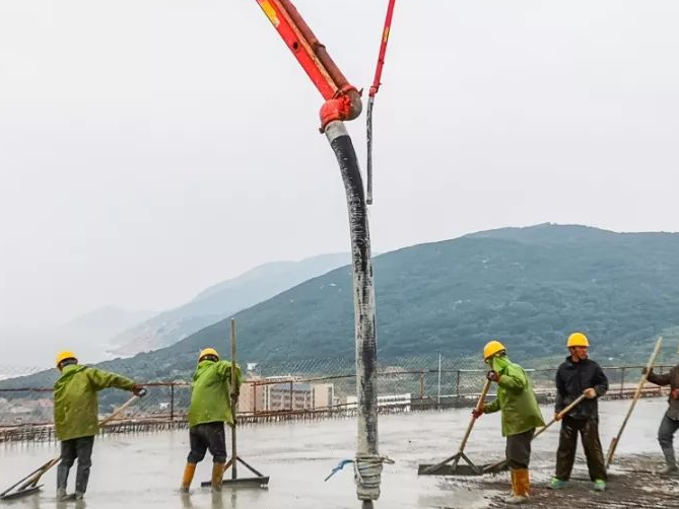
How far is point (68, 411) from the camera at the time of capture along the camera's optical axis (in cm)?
898

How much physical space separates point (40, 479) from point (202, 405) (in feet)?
8.11

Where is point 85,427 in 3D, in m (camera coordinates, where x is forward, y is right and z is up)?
(8.94, -2.79, -1.90)

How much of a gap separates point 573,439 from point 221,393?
4078 millimetres

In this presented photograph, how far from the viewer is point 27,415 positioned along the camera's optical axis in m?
16.6

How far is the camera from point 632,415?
19.3m

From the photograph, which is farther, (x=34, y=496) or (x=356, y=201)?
(x=34, y=496)

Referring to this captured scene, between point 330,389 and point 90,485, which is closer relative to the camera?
point 90,485

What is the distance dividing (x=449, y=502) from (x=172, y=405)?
9.21 metres

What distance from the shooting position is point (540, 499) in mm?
8593

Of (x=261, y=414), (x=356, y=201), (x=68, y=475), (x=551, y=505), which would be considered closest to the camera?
(x=356, y=201)

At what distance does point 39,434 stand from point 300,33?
9.96 m

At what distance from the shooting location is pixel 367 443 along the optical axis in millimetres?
6580

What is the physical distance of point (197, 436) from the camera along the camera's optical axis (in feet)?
30.8

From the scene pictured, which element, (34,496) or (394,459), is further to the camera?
(394,459)

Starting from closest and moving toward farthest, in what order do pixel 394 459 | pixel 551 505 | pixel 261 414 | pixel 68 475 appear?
pixel 551 505
pixel 68 475
pixel 394 459
pixel 261 414

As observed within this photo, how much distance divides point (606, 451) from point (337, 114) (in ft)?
25.1

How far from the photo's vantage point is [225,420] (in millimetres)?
9335

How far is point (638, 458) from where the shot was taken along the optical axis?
11814 mm

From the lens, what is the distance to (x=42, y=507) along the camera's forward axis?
8551 mm

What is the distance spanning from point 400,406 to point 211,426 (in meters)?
13.0

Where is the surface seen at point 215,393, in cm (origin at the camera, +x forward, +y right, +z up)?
(937, -142, -161)

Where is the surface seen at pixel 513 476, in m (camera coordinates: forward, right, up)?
(8.64, 1.85, -2.36)
